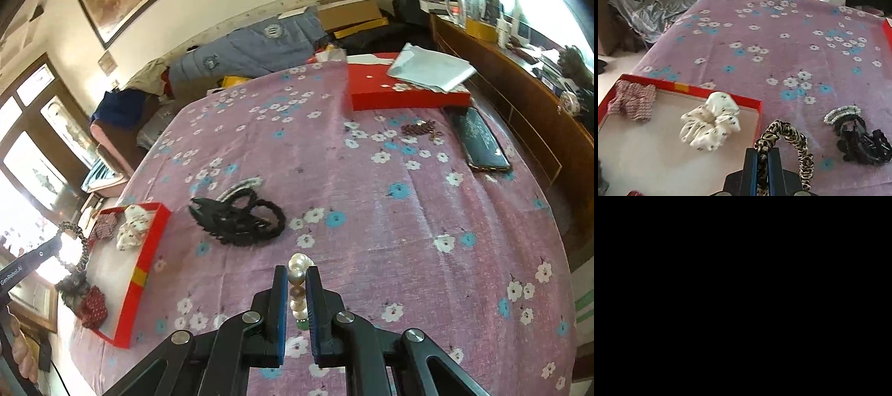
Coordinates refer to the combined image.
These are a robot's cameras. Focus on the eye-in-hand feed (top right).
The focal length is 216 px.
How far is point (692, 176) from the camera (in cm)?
26.6
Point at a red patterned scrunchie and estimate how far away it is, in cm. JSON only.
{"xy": [633, 99], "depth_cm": 29.4}
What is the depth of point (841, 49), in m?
0.493
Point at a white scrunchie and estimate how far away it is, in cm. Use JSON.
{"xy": [710, 124], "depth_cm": 29.2}
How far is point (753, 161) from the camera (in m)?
0.108
